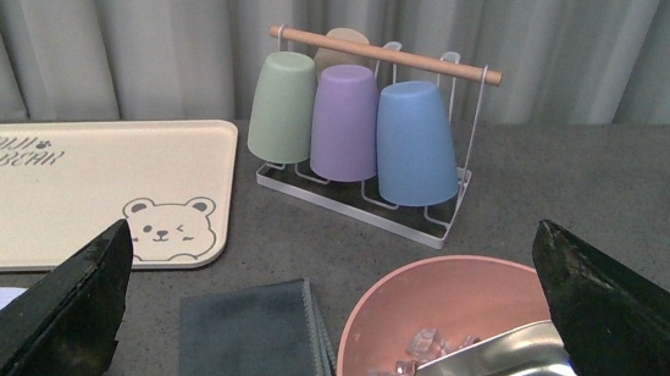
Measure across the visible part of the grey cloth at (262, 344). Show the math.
True span: about 12.5 cm
Edges: (180, 344), (330, 344)
Span in pixels = 330 - 180 = 150 px
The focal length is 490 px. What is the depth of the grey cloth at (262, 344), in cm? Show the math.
Depth = focal length * true span / span in pixels = 490 * 12.5 / 150 = 40.8 cm
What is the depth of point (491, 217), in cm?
54.4
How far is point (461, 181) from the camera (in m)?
0.549
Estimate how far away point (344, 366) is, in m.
0.295
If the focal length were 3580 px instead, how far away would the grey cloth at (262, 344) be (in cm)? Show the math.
Depth = focal length * true span / span in pixels = 3580 * 12.5 / 150 = 298.3 cm
